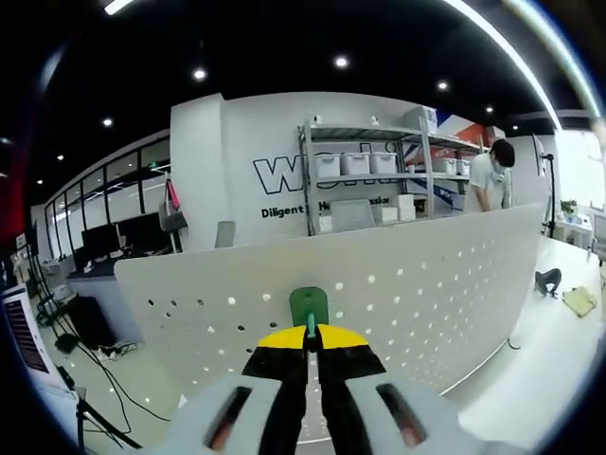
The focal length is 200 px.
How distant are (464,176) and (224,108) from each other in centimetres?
353.2

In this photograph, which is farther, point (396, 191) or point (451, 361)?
point (396, 191)

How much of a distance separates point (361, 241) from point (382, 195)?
2.778 meters

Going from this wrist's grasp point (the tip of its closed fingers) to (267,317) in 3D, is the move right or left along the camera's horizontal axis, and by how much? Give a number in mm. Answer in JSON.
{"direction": "left", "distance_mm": 27}

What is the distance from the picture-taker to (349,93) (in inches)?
93.30

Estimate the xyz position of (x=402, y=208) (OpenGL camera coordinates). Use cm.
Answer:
(118.8, 30.3, -229.8)

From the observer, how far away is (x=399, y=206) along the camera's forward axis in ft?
7.597

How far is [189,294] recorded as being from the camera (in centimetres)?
12.4

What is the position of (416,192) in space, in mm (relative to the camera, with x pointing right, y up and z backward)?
(1666, 606, -2726)

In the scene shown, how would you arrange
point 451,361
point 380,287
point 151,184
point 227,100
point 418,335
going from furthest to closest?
point 151,184
point 227,100
point 451,361
point 418,335
point 380,287

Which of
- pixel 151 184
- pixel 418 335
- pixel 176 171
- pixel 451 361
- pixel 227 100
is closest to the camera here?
pixel 418 335

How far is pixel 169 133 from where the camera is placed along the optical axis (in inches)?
93.40

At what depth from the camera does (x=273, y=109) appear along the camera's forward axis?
2.260 m

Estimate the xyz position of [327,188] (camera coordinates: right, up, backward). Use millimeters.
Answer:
(246, 566, -2524)

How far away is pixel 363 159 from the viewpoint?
1.960 metres

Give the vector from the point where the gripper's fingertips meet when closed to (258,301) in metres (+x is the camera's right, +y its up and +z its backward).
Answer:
(-0.033, 0.001, -0.008)

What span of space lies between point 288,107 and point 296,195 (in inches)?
47.99

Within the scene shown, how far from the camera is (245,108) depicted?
7.209 feet

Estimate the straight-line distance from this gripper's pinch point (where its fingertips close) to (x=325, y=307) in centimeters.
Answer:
1.4

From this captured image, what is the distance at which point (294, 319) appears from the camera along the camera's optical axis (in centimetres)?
12.9

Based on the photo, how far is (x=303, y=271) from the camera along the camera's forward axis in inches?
5.22

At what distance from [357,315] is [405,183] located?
9.854ft

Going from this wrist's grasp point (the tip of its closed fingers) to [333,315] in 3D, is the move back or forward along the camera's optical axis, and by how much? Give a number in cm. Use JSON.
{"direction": "forward", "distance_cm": 1.9}

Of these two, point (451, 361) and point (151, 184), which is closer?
point (451, 361)

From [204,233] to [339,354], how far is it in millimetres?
2421

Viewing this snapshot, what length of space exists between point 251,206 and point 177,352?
2435 mm
